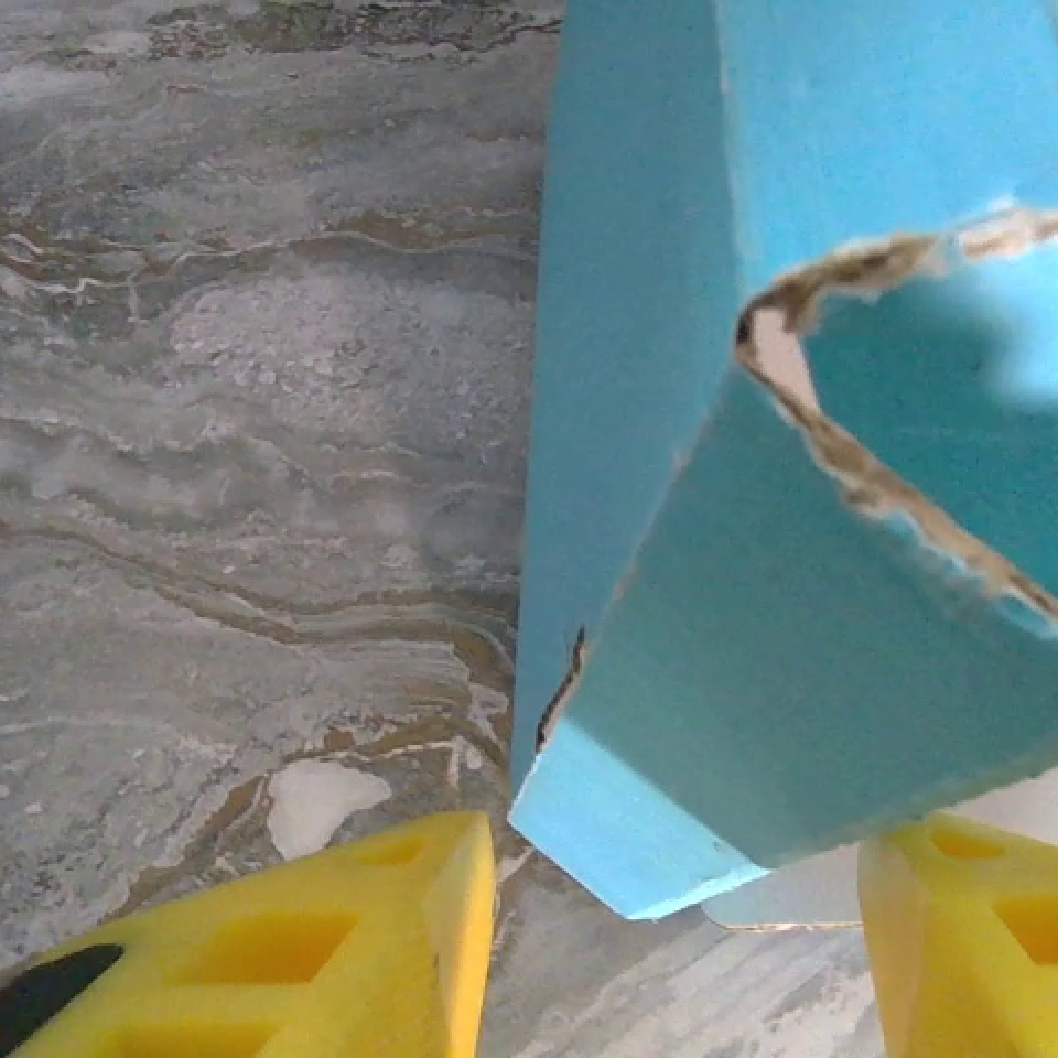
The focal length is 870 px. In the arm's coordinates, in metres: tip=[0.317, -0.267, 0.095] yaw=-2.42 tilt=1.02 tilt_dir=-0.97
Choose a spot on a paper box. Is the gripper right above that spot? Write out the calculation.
Paper box: pixel (869, 554)
Where the gripper would land: (671, 855)
Gap right in the image ≈ 0.002 m
Gap up in the image ≈ 0.006 m
Image right, in the arm's axes = (cos(yaw), sin(yaw)) = (cos(-2.42), sin(-2.42)) = (-0.751, -0.661)
Image up, in the arm's axes = (-sin(yaw), cos(yaw)) = (0.661, -0.751)
Move = gap right × image right + gap up × image up = 0.002 × (-0.751, -0.661) + 0.006 × (0.661, -0.751) = (0.002, -0.006) m
Target = tip + move = (0.317, -0.267) + (0.002, -0.006) = (0.319, -0.273) m
Length of the move = √(0.002² + (-0.006)²) = 0.006 m
Lined up (within 0.02 m)? 0.006 < 0.02, so yes
